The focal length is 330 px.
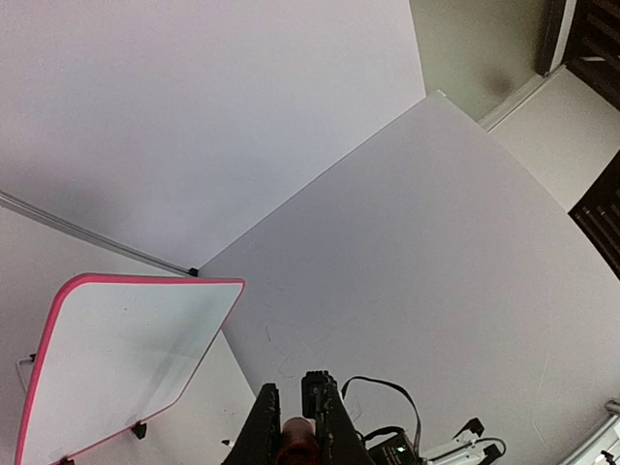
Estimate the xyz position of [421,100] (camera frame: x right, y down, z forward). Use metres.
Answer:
(0.389, -0.409, 0.967)

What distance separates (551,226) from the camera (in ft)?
2.284

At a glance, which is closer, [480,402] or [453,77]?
[480,402]

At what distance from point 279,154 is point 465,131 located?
55.5cm

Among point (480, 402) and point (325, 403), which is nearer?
point (325, 403)

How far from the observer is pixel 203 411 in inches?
23.26

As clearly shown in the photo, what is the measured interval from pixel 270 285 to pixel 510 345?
0.673 meters

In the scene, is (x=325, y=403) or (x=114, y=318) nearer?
(x=325, y=403)

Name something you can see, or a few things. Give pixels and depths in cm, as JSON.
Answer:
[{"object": "dark red marker cap", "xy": [299, 441], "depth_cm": 6.1}]

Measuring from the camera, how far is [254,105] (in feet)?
2.259

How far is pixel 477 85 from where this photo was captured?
123.5cm

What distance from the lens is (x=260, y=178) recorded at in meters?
0.889

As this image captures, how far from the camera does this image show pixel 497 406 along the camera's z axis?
2.010 ft

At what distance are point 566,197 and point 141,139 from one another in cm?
169.5

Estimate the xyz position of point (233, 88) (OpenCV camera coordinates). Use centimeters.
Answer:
(-13.9, -28.4, 63.1)

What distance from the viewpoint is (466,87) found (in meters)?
1.219

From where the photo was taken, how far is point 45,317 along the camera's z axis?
0.399 meters

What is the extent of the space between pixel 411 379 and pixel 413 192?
49.8 centimetres
